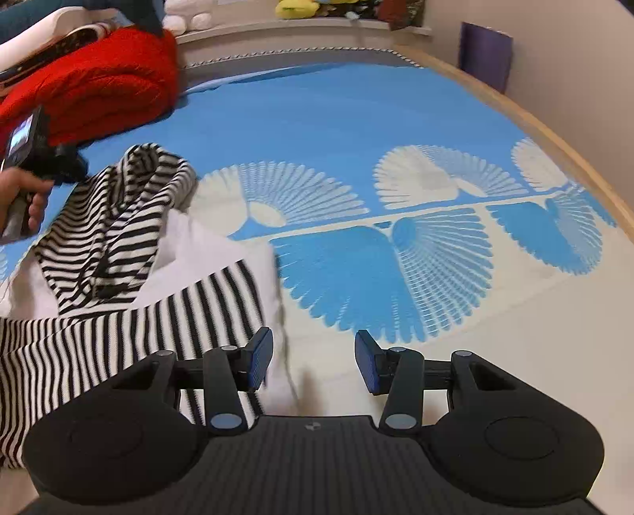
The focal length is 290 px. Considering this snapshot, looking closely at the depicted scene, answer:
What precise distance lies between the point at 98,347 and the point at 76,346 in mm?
36

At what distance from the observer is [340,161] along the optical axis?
17.20 inches

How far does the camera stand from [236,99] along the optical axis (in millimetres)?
619

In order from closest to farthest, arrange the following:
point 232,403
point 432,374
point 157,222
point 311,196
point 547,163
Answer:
point 232,403, point 432,374, point 157,222, point 311,196, point 547,163

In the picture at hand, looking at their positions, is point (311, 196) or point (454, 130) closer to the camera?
point (311, 196)

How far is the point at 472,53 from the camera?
2.600ft

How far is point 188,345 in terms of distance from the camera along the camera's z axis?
0.232 m

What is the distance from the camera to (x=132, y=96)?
19.63 inches

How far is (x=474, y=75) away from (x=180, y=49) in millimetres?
1135

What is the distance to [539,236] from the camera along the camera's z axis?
0.341 metres

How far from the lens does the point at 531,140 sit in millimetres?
505

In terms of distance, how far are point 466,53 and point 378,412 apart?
123.5 cm

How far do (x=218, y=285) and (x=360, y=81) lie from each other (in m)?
0.696

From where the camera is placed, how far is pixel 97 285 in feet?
0.904

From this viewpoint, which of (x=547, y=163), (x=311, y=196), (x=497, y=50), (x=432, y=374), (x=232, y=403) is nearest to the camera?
(x=232, y=403)

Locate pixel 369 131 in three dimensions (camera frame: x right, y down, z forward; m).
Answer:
(0.100, -0.250, 0.499)

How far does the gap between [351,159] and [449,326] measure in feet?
0.961

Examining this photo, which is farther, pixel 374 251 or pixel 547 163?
pixel 547 163

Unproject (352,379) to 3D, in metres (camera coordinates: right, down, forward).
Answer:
(0.032, 0.095, 0.240)

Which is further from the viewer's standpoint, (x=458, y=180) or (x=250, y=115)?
(x=250, y=115)

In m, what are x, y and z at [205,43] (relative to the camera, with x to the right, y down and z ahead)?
(-0.417, -0.849, 0.829)

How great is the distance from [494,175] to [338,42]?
3.080ft

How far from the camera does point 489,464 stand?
0.040m
